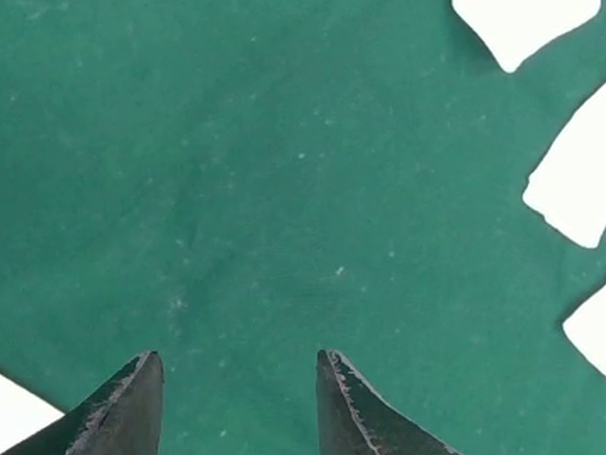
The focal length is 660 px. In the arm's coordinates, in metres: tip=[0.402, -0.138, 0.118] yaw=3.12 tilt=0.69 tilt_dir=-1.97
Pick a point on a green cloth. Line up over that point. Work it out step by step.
Green cloth: pixel (80, 104)
Spot straight below the gripper: (172, 261)
Offset right in the picture ≈ -0.030 m
Offset up in the picture ≈ 0.055 m
Picture right, in the arm's axes = (cos(yaw), sin(yaw)) = (cos(3.12), sin(3.12)) = (-1.000, 0.022)
Picture up, in the arm's axes = (-sin(yaw), cos(yaw)) = (-0.022, -1.000)
Move = offset right × picture right + offset up × picture up = -0.030 × (-1.000, 0.022) + 0.055 × (-0.022, -1.000) = (0.029, -0.056) m
Goal = tip + move = (0.402, -0.138) + (0.029, -0.056) = (0.431, -0.194) m
Length of the move = √(0.029² + (-0.056)²) = 0.063 m
Lined up before moving (within 0.02 m)? 0.063 ≥ 0.02, so no
